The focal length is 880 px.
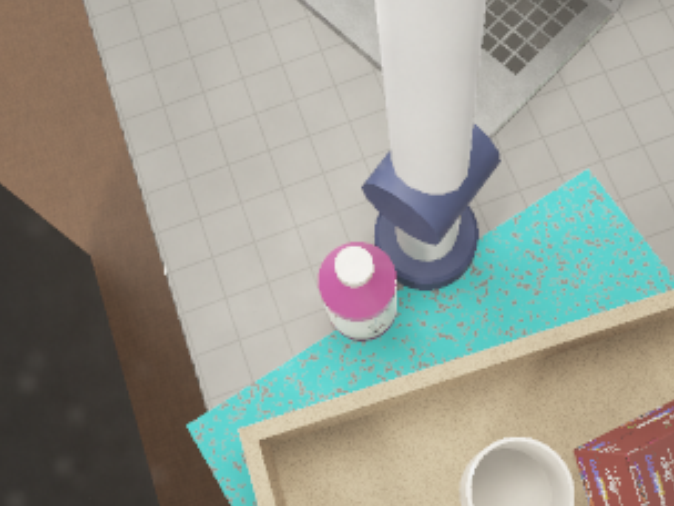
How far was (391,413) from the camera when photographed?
814mm

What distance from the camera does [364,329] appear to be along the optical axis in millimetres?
781

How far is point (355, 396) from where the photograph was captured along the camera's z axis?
749 mm

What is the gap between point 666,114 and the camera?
0.877m

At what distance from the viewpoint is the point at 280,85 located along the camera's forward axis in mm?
917

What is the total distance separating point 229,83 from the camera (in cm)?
92.2

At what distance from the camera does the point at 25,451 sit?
116.1 cm

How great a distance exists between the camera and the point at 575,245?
84.7cm

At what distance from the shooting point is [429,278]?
0.813 m
